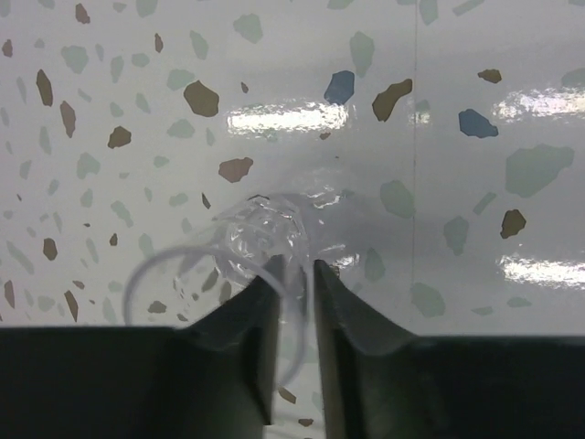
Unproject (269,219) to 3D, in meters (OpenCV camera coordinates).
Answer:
(-0.015, -0.003, 0.179)

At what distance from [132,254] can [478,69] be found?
0.698ft

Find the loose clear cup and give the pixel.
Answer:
(265, 233)

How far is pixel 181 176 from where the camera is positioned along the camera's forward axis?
7.76 inches

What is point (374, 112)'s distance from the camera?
152 mm

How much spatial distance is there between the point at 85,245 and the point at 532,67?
26.7 centimetres

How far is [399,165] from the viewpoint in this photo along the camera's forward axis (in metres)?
0.154

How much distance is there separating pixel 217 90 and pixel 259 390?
147 millimetres

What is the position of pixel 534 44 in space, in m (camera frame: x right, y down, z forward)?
(0.083, -0.064, 0.126)

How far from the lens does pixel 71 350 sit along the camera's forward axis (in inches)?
1.32

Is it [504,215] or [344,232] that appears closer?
[504,215]

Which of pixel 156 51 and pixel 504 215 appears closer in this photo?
pixel 504 215

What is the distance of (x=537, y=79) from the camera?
5.05 inches

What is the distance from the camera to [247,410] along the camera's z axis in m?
0.066

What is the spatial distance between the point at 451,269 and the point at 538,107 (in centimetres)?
7.2

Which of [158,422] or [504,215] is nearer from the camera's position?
[158,422]

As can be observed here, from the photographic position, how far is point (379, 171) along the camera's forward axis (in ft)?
0.519

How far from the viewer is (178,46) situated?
0.574 feet
